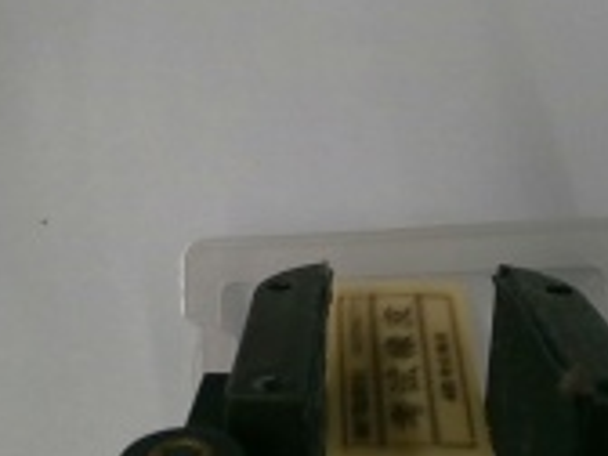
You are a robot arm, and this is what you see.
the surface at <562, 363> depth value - 7.4 centimetres
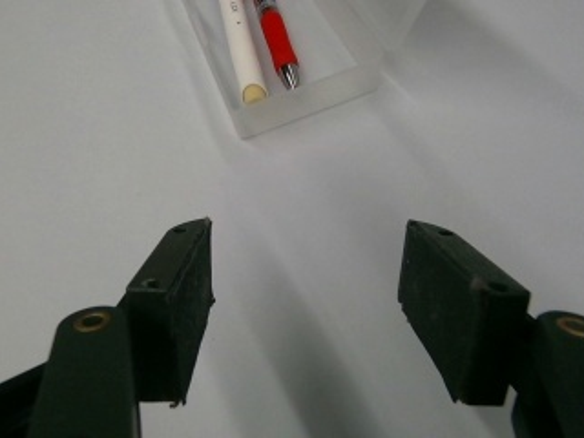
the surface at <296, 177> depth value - 16.9 centimetres
